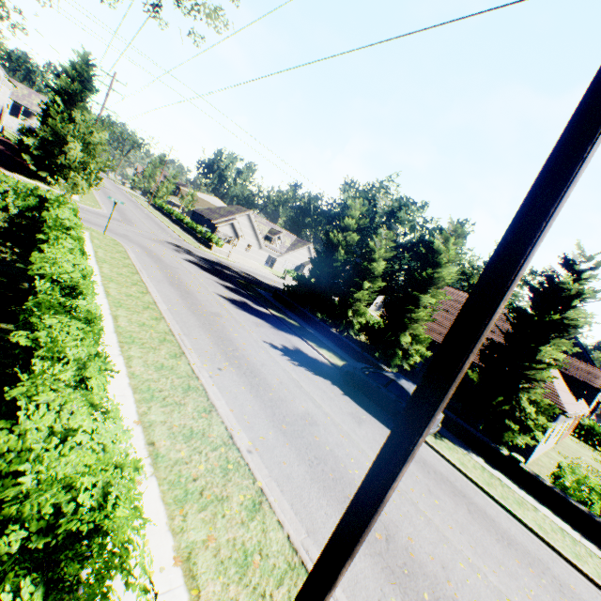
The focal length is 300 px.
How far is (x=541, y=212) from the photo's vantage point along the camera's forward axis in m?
1.79

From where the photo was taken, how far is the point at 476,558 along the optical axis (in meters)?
7.18

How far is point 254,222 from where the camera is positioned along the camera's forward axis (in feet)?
170

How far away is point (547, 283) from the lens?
47.1 feet

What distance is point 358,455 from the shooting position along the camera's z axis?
9.03 m

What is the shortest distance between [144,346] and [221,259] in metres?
28.4

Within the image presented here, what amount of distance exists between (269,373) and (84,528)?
9199 mm

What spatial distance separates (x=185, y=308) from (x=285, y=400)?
23.1ft

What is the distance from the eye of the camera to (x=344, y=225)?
2494cm

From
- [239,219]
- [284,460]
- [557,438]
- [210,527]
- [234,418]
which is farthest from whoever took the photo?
[239,219]

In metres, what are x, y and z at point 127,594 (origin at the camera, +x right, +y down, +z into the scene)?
(-2.06, 3.51, 3.58)

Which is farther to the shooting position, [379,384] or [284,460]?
[379,384]

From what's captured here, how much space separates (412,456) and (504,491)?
13.0 m

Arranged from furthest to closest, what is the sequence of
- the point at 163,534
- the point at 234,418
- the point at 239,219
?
the point at 239,219
the point at 234,418
the point at 163,534

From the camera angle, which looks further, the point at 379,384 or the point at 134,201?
the point at 134,201

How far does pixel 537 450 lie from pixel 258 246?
46552 millimetres

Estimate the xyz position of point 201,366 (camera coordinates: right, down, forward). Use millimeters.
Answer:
(-3214, 2148, 9750)

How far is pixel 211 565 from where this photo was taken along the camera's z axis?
4.29 m

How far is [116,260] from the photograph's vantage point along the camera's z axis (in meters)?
16.0

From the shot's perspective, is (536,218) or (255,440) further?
(255,440)

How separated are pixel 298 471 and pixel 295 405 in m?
3.09

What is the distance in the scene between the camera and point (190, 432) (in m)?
6.57

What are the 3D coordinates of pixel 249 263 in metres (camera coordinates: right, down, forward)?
(-8.08, -5.86, 47.44)
